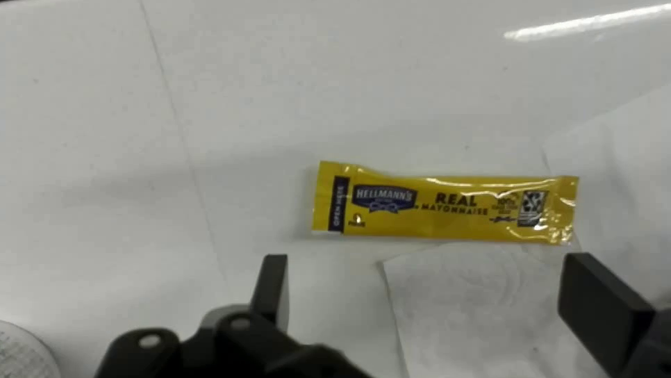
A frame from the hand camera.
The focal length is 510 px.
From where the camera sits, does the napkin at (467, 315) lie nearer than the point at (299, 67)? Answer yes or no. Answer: No.
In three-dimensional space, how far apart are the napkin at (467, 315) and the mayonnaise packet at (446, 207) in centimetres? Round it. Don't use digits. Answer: Six centimetres.
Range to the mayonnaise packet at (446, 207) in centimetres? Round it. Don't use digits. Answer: Twenty centimetres.
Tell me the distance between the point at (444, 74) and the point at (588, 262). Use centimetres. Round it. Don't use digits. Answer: Eight centimetres.
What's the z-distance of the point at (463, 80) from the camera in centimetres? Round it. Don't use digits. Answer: Nineteen centimetres.
